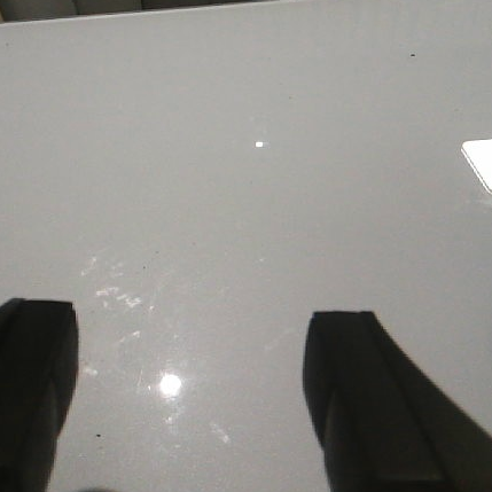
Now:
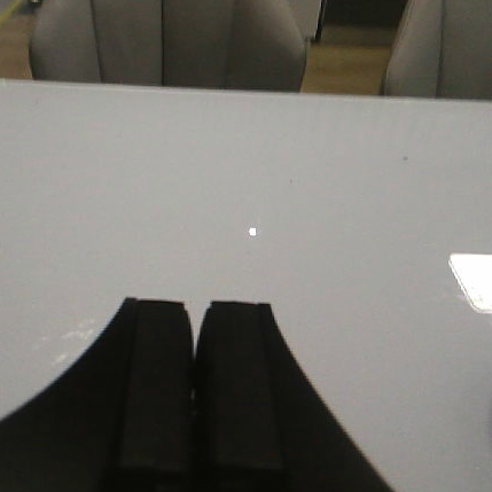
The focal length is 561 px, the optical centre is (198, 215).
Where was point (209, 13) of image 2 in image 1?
out of view
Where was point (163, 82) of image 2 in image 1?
[144, 3]
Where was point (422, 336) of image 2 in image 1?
[443, 243]
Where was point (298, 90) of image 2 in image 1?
out of view
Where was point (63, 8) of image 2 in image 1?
out of view
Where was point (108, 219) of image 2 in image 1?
[101, 161]
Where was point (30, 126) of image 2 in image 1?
[7, 71]
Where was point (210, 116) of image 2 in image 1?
[196, 34]
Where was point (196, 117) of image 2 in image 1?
[182, 38]
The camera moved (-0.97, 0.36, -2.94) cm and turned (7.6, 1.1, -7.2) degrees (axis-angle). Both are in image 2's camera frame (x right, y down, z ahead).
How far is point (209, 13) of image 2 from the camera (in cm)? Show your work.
Same point in image 1: out of view, so can't triangulate
Depth by eye ≈ 105.3 cm
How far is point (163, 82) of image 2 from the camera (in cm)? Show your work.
Same point in image 1: (144, 3)
Lens distortion: small
Corrected for the turn = (144, 3) rotated by (-7.6, -1.1, 7.2) degrees = (157, 79)
Shift in x = 157 - 163 = -6 px, too small to triangulate
Depth by eye ≈ 112.5 cm
